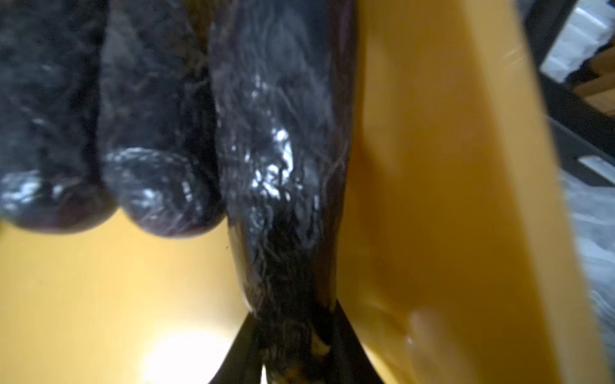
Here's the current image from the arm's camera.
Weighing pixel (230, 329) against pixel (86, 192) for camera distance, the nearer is pixel (86, 192).
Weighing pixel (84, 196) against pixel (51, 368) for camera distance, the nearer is pixel (84, 196).
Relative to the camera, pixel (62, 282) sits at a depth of 100 mm.
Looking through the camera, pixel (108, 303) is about 100 mm away.
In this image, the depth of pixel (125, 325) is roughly 100 mm.
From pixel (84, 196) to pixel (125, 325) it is 72 mm.
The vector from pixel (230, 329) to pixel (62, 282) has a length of 81 mm.
